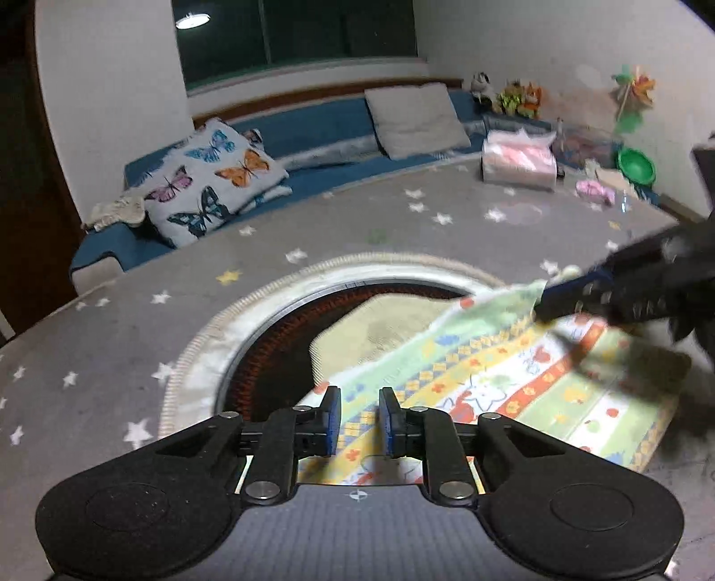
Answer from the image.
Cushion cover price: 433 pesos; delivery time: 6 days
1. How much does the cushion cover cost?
The cushion cover costs 433 pesos.
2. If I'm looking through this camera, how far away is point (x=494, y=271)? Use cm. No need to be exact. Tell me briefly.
31 centimetres from the camera.
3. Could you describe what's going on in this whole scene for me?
A colorful patterned cloth is draped over a round, dark-and-cream item on a grey surface printed with stars. Two black grippers are in view, one at the bottom and another at the right edge by the cloth. Behind them are a blue bench with a butterfly-print cushion and a plain grey one, along with a pink package and some small colorful items.
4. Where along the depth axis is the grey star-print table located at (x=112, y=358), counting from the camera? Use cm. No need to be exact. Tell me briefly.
27 centimetres, roughly.
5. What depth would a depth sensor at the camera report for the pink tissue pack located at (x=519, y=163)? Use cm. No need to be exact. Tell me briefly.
45 centimetres or so.
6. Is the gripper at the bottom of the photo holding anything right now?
No, its two jaws are open with nothing clearly held between them, though the patterned cloth is just beyond them.
